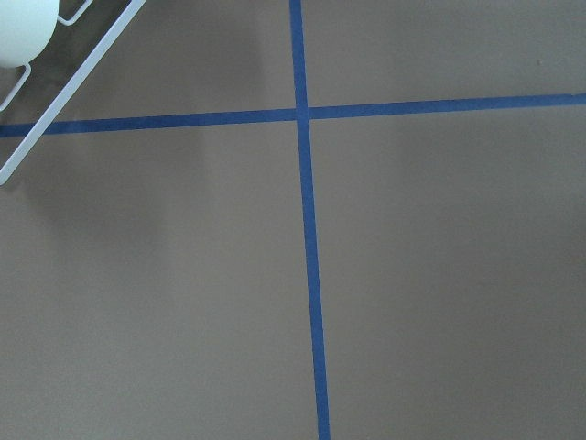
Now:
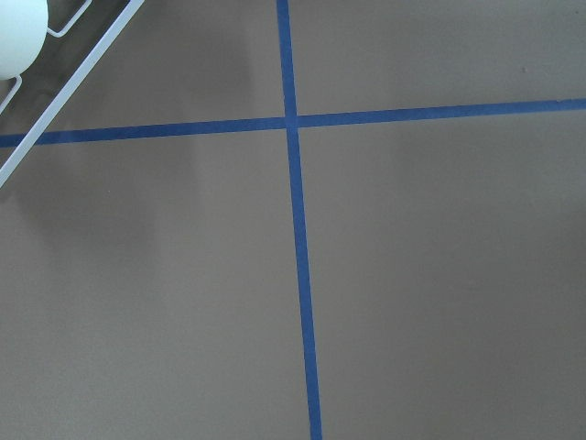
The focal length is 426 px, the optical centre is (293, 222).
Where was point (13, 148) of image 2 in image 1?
[21, 137]
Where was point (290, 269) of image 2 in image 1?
[299, 263]
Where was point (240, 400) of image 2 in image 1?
[248, 393]
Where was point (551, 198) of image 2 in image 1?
[565, 193]
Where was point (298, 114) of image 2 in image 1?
[309, 105]
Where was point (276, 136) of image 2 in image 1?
[287, 127]
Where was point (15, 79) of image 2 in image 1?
[23, 67]
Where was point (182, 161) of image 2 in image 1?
[191, 153]
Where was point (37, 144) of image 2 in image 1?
[45, 134]
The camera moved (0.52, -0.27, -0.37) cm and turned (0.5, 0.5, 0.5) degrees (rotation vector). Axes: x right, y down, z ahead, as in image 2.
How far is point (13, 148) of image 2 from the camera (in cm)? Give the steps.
Match in image 1: (21, 137)
Lens distortion: small
Corrected for the turn = (21, 137) rotated by (-0.5, -0.5, -0.5) degrees = (15, 143)
Parallax in y = 143 − 148 = -5 px, too small to triangulate
Depth ≈ 34.2 cm
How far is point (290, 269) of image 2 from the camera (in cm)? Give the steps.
Match in image 1: (299, 263)
Lens distortion: small
Corrected for the turn = (299, 263) rotated by (-0.5, -0.5, -0.5) degrees = (296, 267)
Parallax in x = 296 − 290 = 6 px, too small to triangulate
Depth ≈ 35.9 cm
